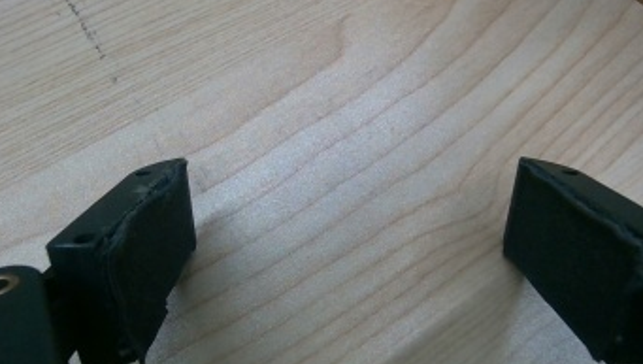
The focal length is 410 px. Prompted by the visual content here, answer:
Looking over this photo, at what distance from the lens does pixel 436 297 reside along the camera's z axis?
0.311 ft

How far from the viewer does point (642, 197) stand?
4.22 inches

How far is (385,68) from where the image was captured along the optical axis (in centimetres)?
12.5

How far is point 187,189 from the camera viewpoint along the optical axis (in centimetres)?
7.8

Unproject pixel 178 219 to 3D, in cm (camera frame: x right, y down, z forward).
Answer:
(-2.6, 0.7, 7.4)

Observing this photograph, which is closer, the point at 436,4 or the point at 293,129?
the point at 293,129

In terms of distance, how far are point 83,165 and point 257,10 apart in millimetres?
72

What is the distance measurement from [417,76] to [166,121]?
7.4 cm

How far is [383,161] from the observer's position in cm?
11.1

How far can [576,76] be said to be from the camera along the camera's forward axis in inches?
4.92

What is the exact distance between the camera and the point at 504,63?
12.6 centimetres

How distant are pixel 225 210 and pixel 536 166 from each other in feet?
0.23

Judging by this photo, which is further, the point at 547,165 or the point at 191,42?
the point at 191,42

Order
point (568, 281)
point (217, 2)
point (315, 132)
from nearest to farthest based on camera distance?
point (568, 281), point (315, 132), point (217, 2)

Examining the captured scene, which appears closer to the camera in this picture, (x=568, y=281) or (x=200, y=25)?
(x=568, y=281)

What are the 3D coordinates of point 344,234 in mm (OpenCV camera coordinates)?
(6, 13, 101)

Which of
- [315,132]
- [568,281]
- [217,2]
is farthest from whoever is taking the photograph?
[217,2]

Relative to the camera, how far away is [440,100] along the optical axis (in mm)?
120

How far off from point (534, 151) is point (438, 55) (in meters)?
0.04

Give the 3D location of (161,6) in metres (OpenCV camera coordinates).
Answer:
(-0.053, -0.058, 0.135)

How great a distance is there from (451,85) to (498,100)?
14mm

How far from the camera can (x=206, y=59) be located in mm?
125

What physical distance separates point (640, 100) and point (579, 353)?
0.259 feet
